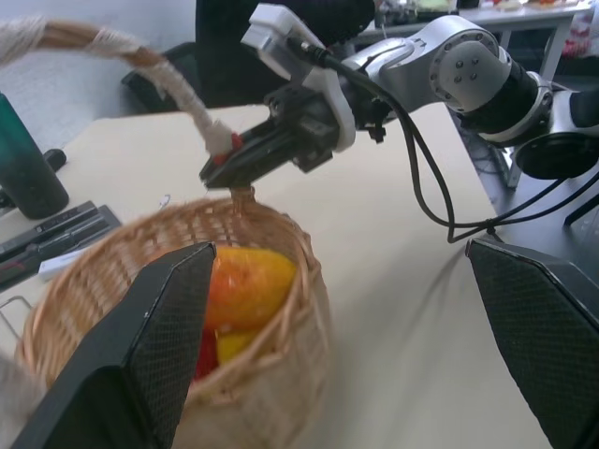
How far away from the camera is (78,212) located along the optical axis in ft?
1.781

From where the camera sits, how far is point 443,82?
29.2 centimetres

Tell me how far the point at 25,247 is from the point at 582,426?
2.042 ft

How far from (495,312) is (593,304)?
0.027m

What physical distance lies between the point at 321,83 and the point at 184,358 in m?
0.221

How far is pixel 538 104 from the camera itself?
31.3 cm

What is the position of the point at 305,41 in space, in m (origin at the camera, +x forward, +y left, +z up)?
(0.237, -0.004, 0.119)

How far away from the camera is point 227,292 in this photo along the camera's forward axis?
0.246 meters

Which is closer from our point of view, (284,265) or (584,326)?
(584,326)

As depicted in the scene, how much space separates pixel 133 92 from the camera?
90.6 centimetres

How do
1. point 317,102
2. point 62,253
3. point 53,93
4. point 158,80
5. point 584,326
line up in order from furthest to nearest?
1. point 53,93
2. point 62,253
3. point 317,102
4. point 158,80
5. point 584,326

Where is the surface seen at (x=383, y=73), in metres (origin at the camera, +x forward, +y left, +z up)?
(0.281, -0.064, 0.117)

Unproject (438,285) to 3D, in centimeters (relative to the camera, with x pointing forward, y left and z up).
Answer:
(36.0, -13.6, -5.9)

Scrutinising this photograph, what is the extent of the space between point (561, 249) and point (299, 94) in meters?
1.284

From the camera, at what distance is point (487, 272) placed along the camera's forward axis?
0.304 ft

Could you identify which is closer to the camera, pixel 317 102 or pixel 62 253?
pixel 317 102

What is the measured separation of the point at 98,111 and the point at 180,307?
3.038ft

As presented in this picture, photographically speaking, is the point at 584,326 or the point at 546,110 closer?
the point at 584,326

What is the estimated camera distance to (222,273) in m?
0.252

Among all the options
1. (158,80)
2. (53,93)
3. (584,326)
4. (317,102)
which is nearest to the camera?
(584,326)

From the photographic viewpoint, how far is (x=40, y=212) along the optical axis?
0.572m

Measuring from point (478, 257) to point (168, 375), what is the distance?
0.262 feet

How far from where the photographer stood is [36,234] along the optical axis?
0.521m
